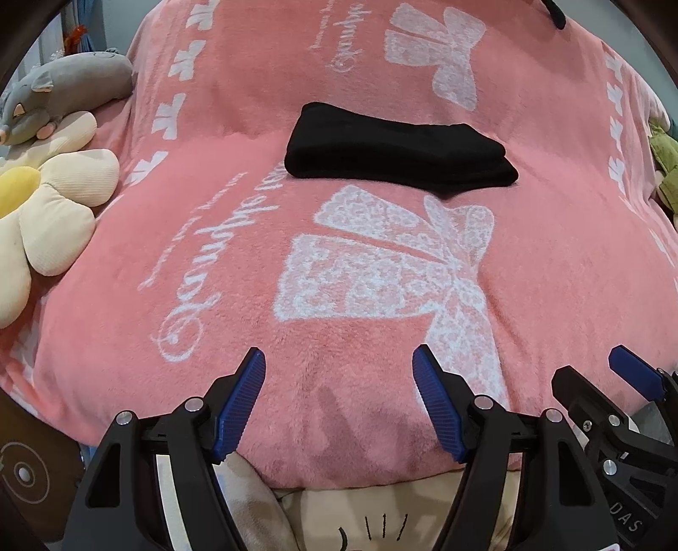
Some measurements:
Can the camera see the pink blanket right now? (yes/no)
Answer:
yes
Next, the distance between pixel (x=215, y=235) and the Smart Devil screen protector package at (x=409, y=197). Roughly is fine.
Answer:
I can't spot any Smart Devil screen protector package.
